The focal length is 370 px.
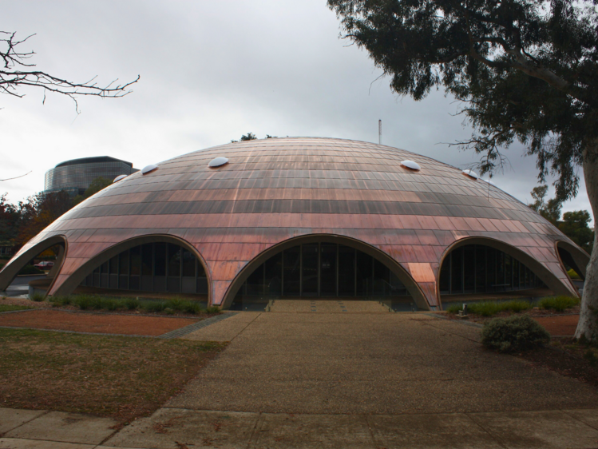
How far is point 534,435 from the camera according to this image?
5.19 metres

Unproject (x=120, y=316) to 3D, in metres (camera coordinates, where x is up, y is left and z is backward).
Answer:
(-3.46, 6.68, -13.98)

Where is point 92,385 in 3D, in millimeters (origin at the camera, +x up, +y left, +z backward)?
(-2901, 3728, -6714)

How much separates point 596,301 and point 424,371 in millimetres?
5743

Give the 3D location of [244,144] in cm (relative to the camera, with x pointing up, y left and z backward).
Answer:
(642, 435, -2986)

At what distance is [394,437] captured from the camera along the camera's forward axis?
5.09m

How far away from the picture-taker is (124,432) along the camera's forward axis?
16.6 feet

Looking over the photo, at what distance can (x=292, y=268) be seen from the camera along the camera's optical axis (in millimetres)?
19952

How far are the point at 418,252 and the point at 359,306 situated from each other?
3852mm

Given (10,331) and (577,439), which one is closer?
(577,439)

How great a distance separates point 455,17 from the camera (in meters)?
11.8

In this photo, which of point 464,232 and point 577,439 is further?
point 464,232

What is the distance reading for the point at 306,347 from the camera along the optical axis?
9828 millimetres

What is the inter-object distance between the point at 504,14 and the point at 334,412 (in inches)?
454

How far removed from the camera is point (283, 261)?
19874mm

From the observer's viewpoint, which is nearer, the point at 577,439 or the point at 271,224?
the point at 577,439

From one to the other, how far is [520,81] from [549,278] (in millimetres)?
12562

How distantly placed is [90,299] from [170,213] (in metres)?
6.33

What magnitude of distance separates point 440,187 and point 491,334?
1534 centimetres

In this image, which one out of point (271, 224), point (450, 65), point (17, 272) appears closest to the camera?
point (450, 65)

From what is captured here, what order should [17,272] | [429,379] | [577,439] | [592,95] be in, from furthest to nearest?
1. [17,272]
2. [592,95]
3. [429,379]
4. [577,439]

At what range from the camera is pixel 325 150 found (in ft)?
87.9

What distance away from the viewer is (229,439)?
4.97 meters
